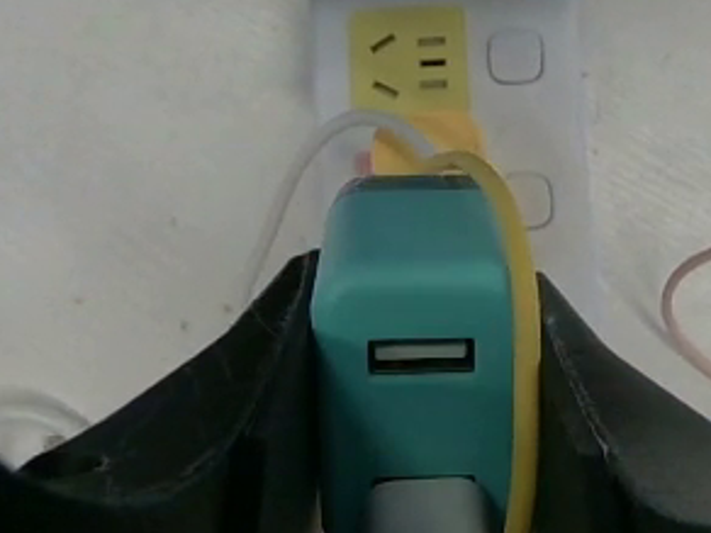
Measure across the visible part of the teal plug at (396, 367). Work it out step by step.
Real span ~ 2.4 cm
Endpoints: (320, 372), (512, 361)
Span in the image = sqrt((512 - 320)**2 + (372 - 361)**2) = 192 px
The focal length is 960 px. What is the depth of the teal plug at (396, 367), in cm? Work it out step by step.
Distance from the camera = focal length * real span / span in the image = 960 * 2.4 / 192 = 12.0 cm
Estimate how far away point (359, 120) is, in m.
0.271
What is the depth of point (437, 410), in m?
0.119
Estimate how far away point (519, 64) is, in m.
0.276
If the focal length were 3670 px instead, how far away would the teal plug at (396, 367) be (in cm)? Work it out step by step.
Distance from the camera = focal length * real span / span in the image = 3670 * 2.4 / 192 = 45.9 cm
